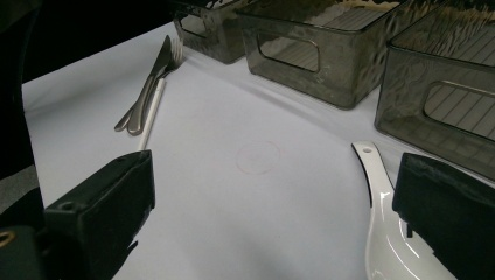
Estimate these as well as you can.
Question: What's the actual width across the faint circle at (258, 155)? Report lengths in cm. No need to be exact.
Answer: Around 4 centimetres.

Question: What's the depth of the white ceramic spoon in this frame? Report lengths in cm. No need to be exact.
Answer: Around 14 centimetres.

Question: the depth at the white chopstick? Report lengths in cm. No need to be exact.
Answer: Around 34 centimetres.

